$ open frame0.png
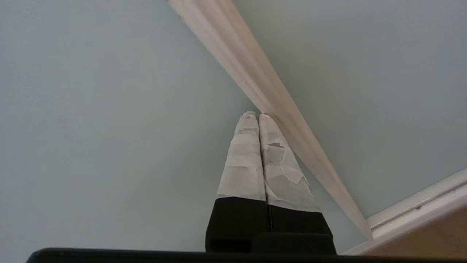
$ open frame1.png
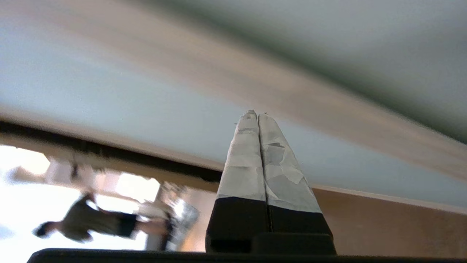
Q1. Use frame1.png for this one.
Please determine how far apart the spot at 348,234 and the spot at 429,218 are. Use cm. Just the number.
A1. 30

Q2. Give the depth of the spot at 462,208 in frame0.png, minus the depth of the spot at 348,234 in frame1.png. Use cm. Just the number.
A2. -29

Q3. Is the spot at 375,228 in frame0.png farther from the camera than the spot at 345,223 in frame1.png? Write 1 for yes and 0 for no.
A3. 0

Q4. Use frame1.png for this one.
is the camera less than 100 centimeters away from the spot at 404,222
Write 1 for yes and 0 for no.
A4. 1

